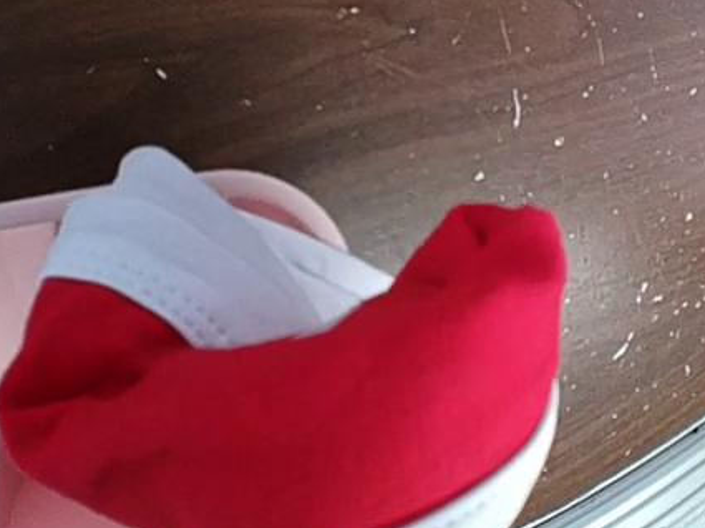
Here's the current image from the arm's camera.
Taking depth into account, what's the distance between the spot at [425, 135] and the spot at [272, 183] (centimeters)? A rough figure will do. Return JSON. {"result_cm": 11}
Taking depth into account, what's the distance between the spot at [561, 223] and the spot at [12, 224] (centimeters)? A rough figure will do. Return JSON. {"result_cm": 22}
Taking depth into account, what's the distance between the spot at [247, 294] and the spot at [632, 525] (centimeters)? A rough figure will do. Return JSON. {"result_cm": 38}
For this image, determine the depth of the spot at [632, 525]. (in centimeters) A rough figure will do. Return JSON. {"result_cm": 33}
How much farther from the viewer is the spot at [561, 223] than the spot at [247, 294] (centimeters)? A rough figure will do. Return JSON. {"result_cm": 17}
